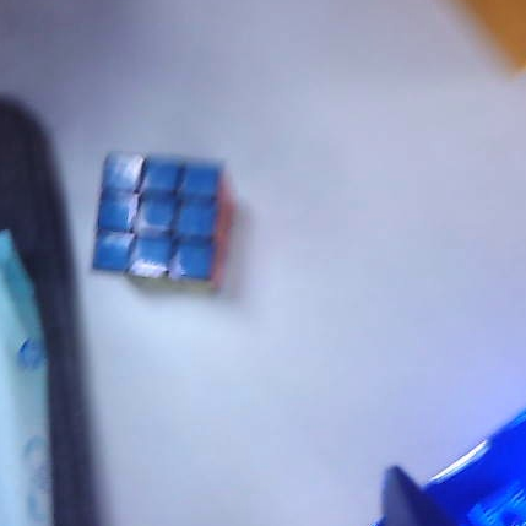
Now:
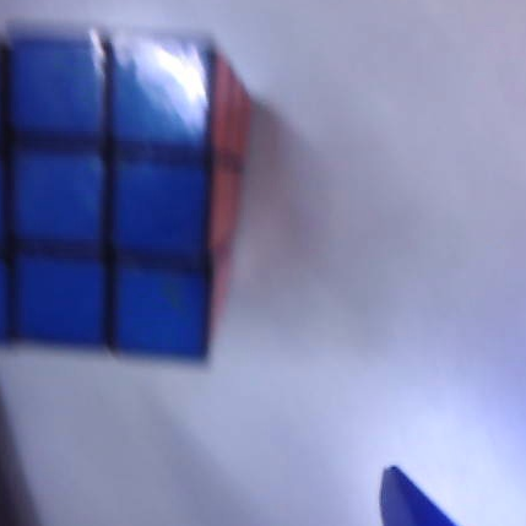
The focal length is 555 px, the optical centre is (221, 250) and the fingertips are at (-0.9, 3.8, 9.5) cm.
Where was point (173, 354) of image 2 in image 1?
[195, 279]
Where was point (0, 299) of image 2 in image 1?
[128, 251]
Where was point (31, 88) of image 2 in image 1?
[151, 175]
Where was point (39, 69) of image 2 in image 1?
[155, 168]
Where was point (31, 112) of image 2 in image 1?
[150, 183]
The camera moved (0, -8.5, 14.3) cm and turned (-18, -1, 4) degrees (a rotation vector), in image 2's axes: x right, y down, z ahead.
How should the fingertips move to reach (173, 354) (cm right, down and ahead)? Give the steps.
Same point in image 1: (195, 279)
Lens distortion: small
With the camera's turn undone = (195, 279) rotated by (18, 1, -4) degrees = (200, 103)
Shift in y = 103 - 354 = -251 px
Pixels from centre = 103 - 250 = -147 px
Depth = (focal length · move down - pixels from centre · move ahead) / shift = (555 · (-8.5) - (-147) · 14.3) / (-251) = (-4717.5 - (-2102.1)) / (-251) = -2615.4 / (-251) = 10.4 cm
Right of the camera = (x - centre x) · depth / focal length = (173 - 221) · 10.4 / 555 = -0.9 cm
Down from the camera = (y - centre y) · depth / focal length = (354 - 250) · 10.4 / 555 = 1.9 cm
From the fingertips = (right, down, depth) - fingertips = (-0.9, 1.9, 10.4) - (-0.9, 3.8, 9.5) = (0.0, -1.9, 0.9) cm
Is that point where the fingertips would close? no
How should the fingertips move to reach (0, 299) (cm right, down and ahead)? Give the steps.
Same point in image 1: (128, 251)
Lens distortion: small
With the camera's turn undone = (128, 251) rotated by (18, 1, -4) degrees = (128, 78)
Shift in y = 78 - 299 = -221 px
Pixels from centre = 78 - 250 = -172 px
Depth = (focal length · move down - pixels from centre · move ahead) / shift = (555 · (-8.5) - (-172) · 14.3) / (-221) = (-4717.5 - (-2459.6)) / (-221) = -2257.9 / (-221) = 10.2 cm
Right of the camera = (x - centre x) · depth / focal length = (0 - 221) · 10.2 / 555 = -4.1 cm
Down from the camera = (y - centre y) · depth / focal length = (299 - 250) · 10.2 / 555 = 0.9 cm
From the fingertips = (right, down, depth) - fingertips = (-4.1, 0.9, 10.2) - (-0.9, 3.8, 9.5) = (-3.2, -2.9, 0.7) cm
Is that point where the fingertips would close? no
